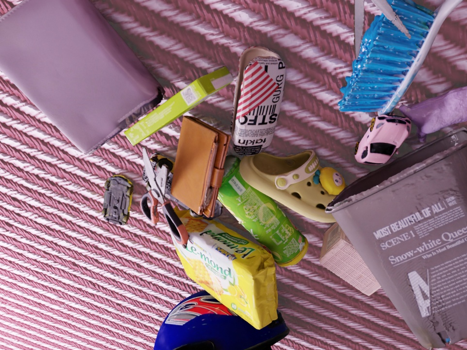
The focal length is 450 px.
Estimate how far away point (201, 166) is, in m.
0.665
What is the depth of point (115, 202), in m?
0.804
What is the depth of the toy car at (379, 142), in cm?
63.6
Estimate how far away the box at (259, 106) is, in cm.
64.3
